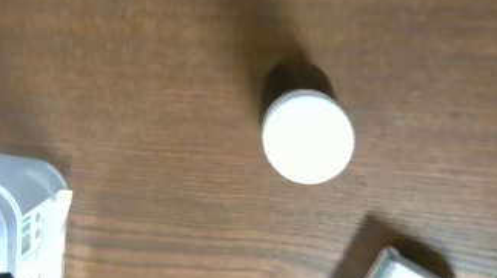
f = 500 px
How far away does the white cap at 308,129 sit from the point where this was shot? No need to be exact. 7in
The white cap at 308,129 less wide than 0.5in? no
